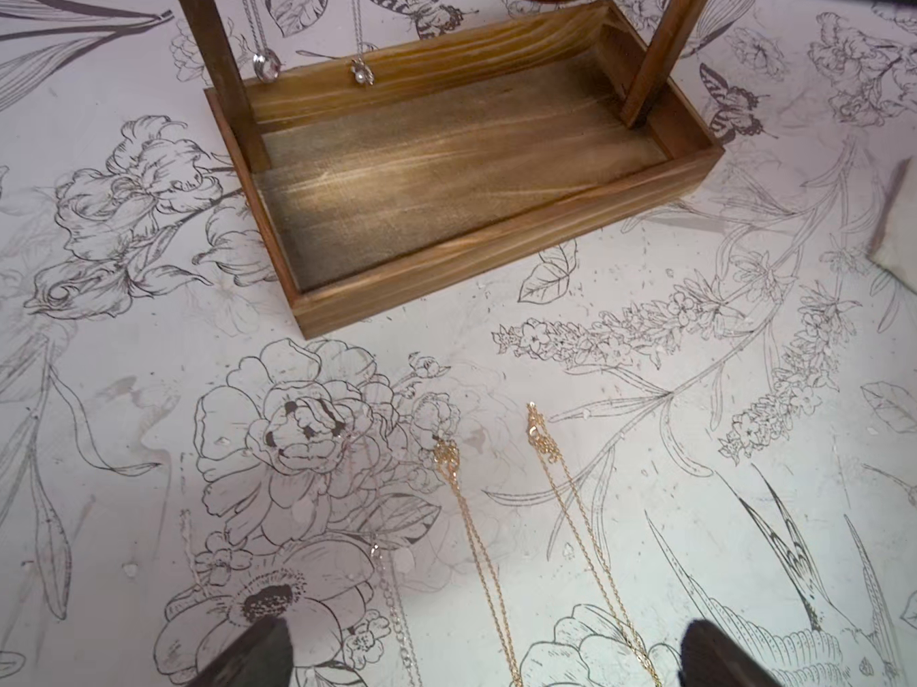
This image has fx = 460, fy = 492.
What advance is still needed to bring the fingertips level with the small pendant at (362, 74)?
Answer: 28.4 centimetres
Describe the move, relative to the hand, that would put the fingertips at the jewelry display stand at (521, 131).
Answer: Right by 2.4 centimetres, up by 9.2 centimetres, forward by 32.3 centimetres
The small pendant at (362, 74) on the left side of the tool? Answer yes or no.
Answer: Yes
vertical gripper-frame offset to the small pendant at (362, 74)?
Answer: Up by 12.2 centimetres
